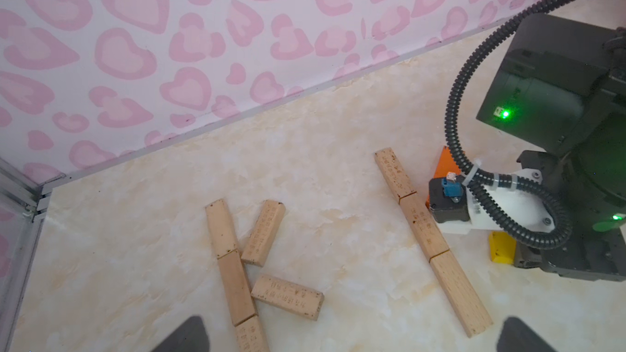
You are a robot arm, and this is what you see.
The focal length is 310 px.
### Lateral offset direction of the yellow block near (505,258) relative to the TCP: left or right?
Easy: right.

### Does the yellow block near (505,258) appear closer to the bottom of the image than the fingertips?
No.

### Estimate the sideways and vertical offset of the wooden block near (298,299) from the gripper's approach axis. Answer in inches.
Go 2.2 in to the left and 7.2 in down.

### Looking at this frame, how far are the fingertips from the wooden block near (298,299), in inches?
About 9.9 in from the wooden block near (298,299).

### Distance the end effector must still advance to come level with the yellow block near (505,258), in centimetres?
18.0 cm from the fingertips.

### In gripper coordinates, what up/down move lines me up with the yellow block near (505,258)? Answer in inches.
The gripper's vertical error to the yellow block near (505,258), expressed in its own frame, is 5.8 in down.

